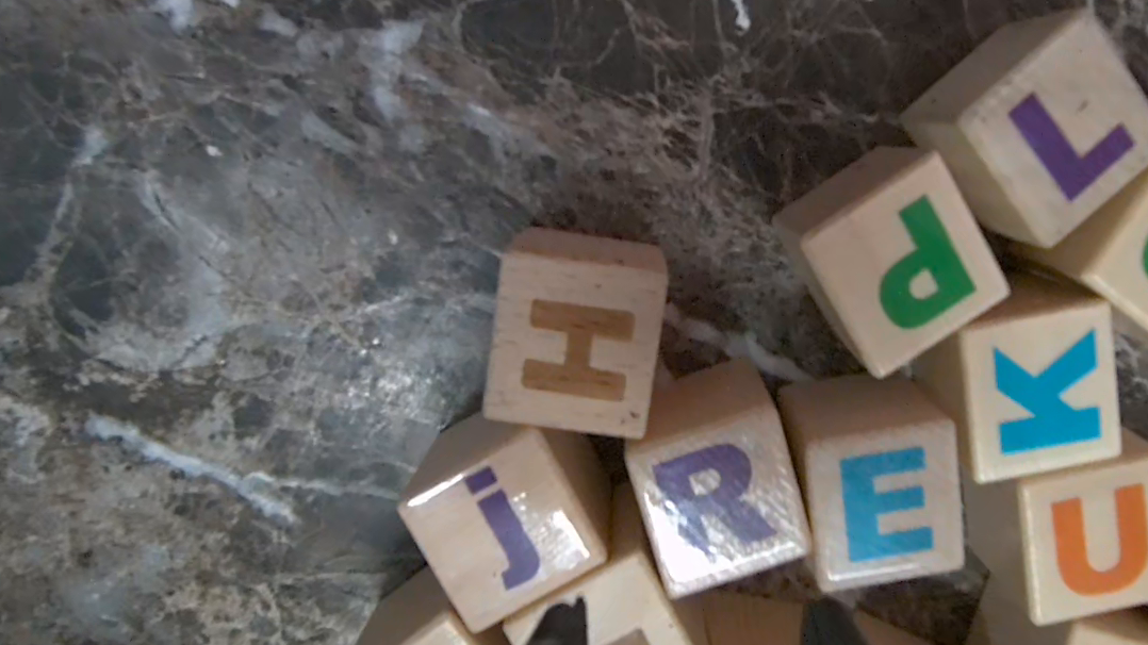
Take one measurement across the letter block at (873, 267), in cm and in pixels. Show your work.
Actual size ≈ 3.1 cm
Opposite edges: (817, 304), (966, 206)
Apparent size = √((966 − 817)² + (304 − 206)²) = 178 px
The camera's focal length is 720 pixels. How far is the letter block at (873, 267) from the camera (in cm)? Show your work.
Distance from the camera = focal length × actual size / apparent size = 720 × 3.1 / 178 = 12.5 cm
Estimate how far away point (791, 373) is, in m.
0.162
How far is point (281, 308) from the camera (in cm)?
15.4
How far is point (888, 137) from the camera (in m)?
0.157
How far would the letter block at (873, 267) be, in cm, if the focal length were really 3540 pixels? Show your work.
Distance from the camera = focal length × actual size / apparent size = 3540 × 3.1 / 178 = 61.7 cm
